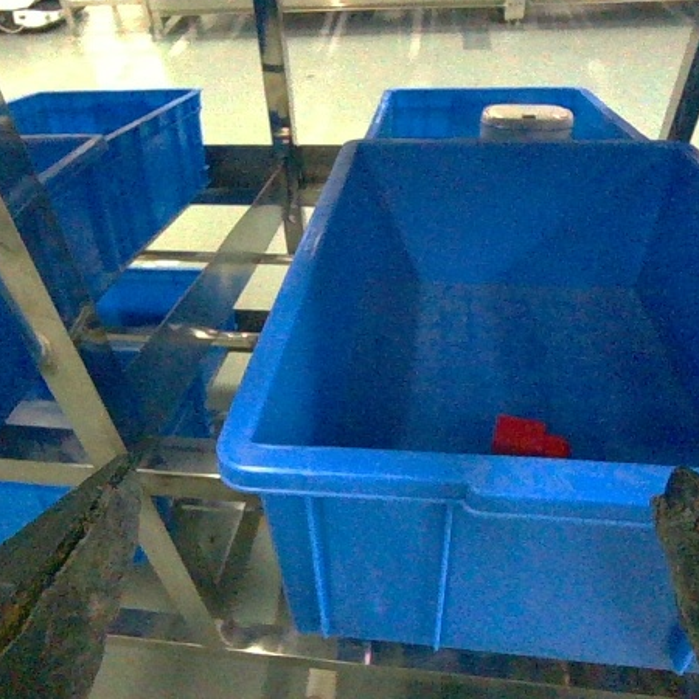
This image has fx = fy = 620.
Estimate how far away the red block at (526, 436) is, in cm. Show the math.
True span: about 5.4 cm
Edge pixels: (494, 433), (566, 440)
Span in pixels = sqrt((566 - 494)^2 + (440 - 433)^2) = 72 px
Distance from the camera = focal length * true span / span in pixels = 620 * 5.4 / 72 = 46.5 cm
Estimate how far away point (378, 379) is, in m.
0.606
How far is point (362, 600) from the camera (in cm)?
34.8
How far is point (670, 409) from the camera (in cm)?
55.4
